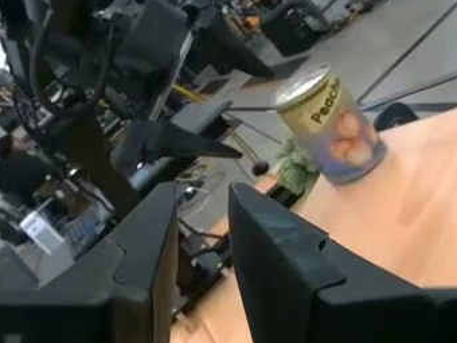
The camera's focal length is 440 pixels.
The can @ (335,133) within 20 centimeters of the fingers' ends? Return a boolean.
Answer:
False
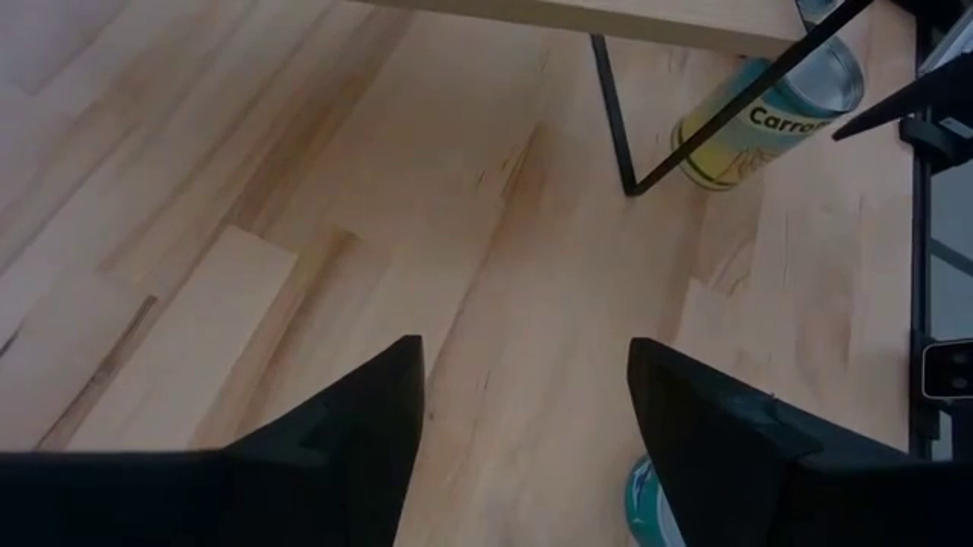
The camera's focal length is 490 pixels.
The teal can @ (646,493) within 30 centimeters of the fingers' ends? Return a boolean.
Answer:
True
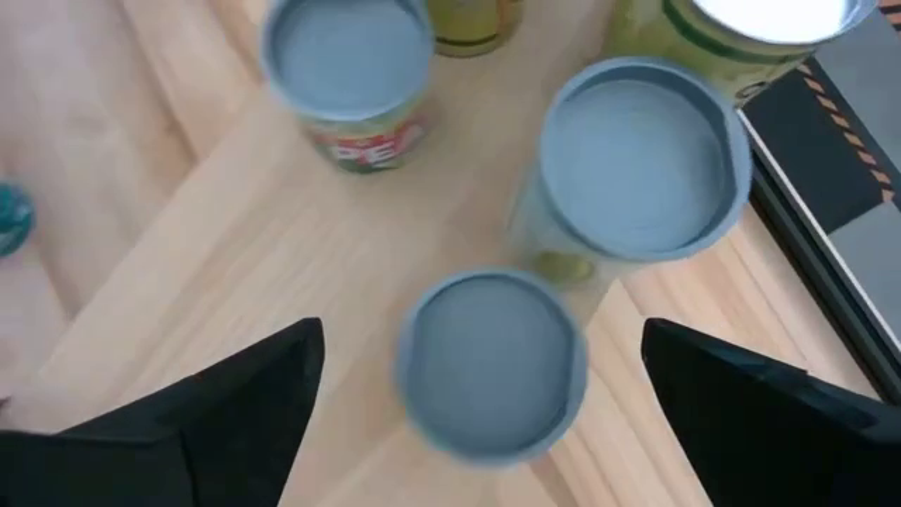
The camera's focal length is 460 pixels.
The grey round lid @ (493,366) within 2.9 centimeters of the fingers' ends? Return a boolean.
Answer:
False
